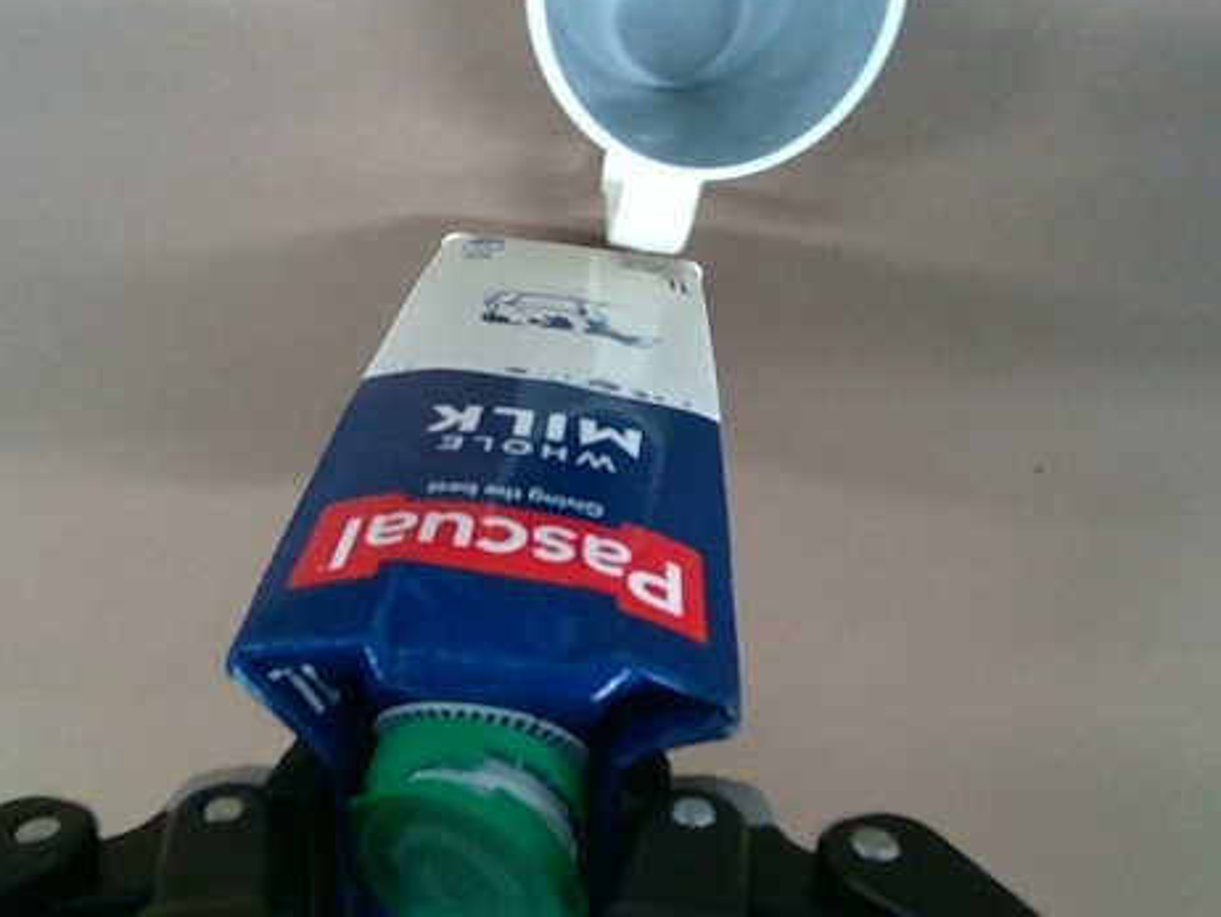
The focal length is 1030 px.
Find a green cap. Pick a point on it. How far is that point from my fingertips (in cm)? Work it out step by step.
Where the fingertips would meet: pixel (491, 766), depth ≈ 16.4 cm
Green cap: pixel (461, 823), depth ≈ 11.3 cm
Ahead = object depth - fingertip depth = 11.3 - 16.4 = -5.1 cm
Right of the fingertips ≈ 0.0 cm
Down from the fingertips ≈ -1.3 cm
Straight-line distance = sqrt(ahead^2 + right^2 + down^2) = sqrt((-5.1)^2 + 0.0^2 + (-1.3)^2) = 5.3 cm
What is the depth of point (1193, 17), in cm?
30.5
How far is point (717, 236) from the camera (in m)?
0.335
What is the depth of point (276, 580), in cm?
12.9
